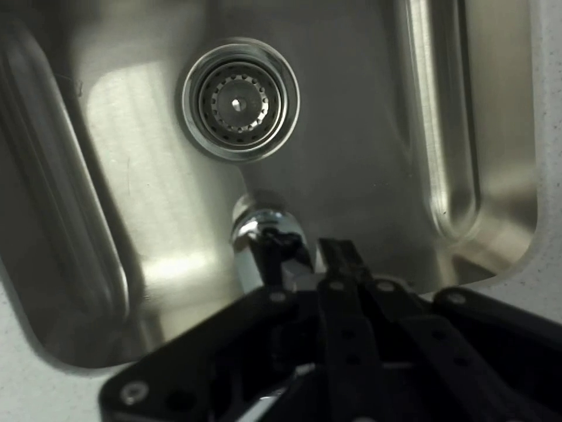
The drain at (241, 92) — how wide is it in reality? [millimetres] -> Approx. 117mm
Work out how far the drain at (241, 92) is from the camera's viewpoint. [millimetres] -> Approx. 434mm
